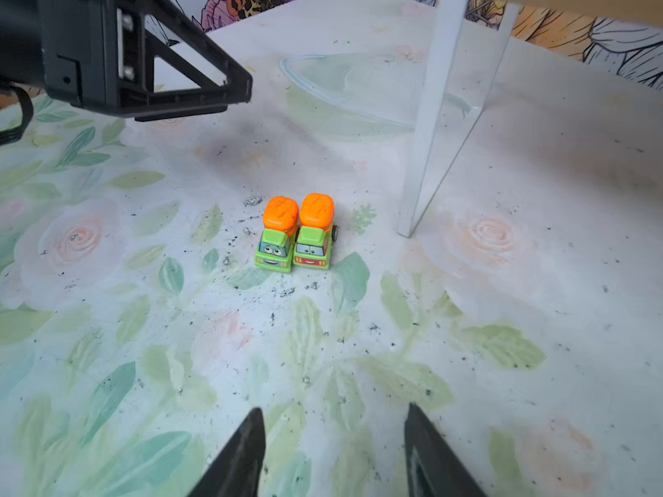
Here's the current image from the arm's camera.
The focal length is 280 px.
The camera is separated from the surface at (x=165, y=475) by 0.160 metres.
Relative to the camera, the surface at (x=514, y=439) sits at a depth of 0.159 metres.
The camera is separated from the trucks at (x=312, y=238) by 0.209 metres.
Relative to the camera, the surface at (x=546, y=406) sits at a depth of 0.167 metres.
Of the surface at (x=465, y=219) and the surface at (x=186, y=402), the one nearer the lens is the surface at (x=186, y=402).
From the lens, the surface at (x=163, y=112) is about 0.168 metres away.
The camera is separated from the surface at (x=119, y=290) by 0.229 metres.
The distance from the trucks at (x=312, y=238) to the surface at (x=165, y=475) is 0.164 metres.
